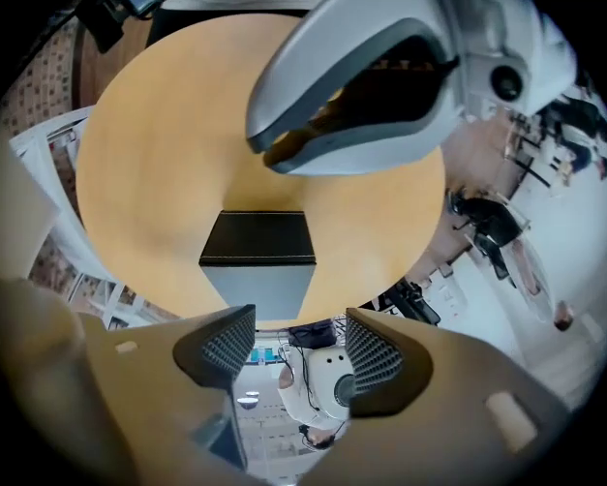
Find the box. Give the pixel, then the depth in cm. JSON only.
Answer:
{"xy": [257, 238], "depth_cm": 16.2}

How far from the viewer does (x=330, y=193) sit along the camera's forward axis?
0.712 feet

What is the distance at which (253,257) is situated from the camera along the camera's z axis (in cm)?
14.0

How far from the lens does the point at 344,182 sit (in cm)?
20.8

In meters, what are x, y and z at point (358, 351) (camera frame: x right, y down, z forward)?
(0.028, 0.055, 0.062)

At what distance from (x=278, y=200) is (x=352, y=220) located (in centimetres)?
14.3

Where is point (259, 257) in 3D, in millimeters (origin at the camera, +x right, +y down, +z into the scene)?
(-43, 14, 141)

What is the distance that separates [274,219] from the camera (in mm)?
198

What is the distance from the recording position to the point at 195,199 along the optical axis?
7.06 inches

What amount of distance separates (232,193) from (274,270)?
12.7cm

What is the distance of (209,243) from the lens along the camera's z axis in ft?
0.479

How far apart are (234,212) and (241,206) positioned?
0.043ft

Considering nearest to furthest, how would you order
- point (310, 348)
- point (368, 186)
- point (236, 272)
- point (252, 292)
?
point (236, 272)
point (252, 292)
point (368, 186)
point (310, 348)

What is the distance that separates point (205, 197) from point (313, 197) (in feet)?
0.521

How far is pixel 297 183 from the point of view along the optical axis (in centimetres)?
19.7

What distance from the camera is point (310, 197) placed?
21.5 centimetres

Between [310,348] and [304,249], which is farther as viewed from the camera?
[310,348]

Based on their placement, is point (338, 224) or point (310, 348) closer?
point (338, 224)
